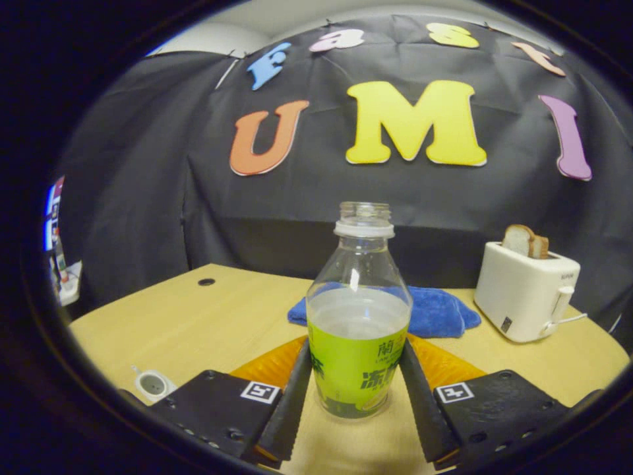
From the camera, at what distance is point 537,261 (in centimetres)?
17.8

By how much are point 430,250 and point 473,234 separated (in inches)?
4.32

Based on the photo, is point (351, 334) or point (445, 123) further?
point (445, 123)

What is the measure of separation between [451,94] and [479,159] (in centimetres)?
22.6

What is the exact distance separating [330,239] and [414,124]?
390 millimetres

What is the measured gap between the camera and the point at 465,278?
15.84 inches

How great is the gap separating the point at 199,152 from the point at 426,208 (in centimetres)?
97.2

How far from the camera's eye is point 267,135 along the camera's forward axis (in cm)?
62.7

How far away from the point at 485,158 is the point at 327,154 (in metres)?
0.394

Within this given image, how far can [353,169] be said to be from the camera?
487mm

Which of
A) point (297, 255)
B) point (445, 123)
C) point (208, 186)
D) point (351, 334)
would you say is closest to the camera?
point (351, 334)

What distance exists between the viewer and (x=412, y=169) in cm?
41.9

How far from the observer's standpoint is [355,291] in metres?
0.086

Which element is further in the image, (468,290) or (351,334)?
(468,290)

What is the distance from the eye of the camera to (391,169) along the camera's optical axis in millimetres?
442

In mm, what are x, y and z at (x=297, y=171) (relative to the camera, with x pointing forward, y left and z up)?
(560, 58, 207)

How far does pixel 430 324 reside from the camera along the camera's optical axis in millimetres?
282

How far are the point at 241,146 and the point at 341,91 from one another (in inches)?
16.47

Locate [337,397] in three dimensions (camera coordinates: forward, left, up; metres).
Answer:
(0.094, -0.006, -0.111)

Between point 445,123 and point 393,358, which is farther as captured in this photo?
point 445,123

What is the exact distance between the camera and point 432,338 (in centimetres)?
26.3

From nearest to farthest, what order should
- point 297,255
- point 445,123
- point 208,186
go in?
point 445,123 → point 297,255 → point 208,186

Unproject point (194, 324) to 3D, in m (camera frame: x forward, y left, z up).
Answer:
(0.316, 0.240, -0.178)
